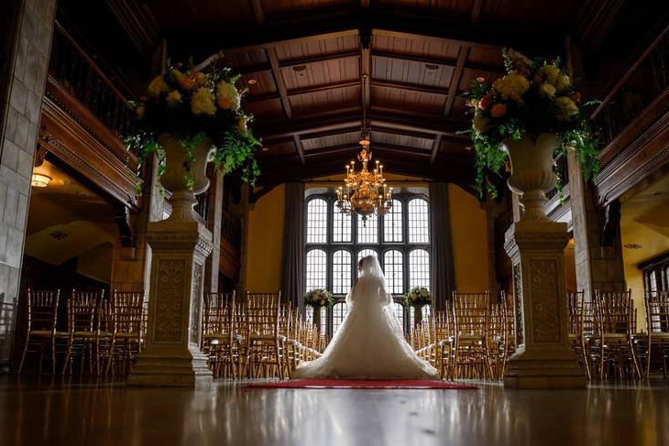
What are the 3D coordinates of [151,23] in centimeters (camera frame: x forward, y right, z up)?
(969, -317, 347)

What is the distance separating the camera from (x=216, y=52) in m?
10.2

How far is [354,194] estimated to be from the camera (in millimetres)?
11708

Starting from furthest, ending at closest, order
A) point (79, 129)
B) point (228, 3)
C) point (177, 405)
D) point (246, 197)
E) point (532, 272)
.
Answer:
point (246, 197) > point (228, 3) > point (79, 129) > point (532, 272) > point (177, 405)

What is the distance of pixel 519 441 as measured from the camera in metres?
0.85

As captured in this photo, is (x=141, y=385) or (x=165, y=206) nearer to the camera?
(x=141, y=385)

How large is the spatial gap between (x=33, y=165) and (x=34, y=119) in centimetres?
50

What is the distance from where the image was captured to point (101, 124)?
789 centimetres

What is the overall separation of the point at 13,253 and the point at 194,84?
317 cm

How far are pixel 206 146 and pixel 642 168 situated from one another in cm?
629

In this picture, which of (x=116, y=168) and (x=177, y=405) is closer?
(x=177, y=405)

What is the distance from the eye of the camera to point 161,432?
99cm

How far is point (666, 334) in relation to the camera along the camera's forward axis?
5.94 metres

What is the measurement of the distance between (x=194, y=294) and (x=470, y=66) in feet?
30.3

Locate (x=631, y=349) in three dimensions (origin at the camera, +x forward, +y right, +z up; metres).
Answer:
(5.61, 3.14, -1.33)

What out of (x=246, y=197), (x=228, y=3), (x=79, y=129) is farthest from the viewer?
(x=246, y=197)

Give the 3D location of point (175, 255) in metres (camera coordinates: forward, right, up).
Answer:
(3.83, -1.11, -0.23)

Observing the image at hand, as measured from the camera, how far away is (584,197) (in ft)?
28.9

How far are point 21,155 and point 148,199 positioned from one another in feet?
10.5

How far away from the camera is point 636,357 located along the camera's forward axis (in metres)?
5.72

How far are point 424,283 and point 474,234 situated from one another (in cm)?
211

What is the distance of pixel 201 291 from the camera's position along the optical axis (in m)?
4.07

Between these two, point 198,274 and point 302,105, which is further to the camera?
point 302,105
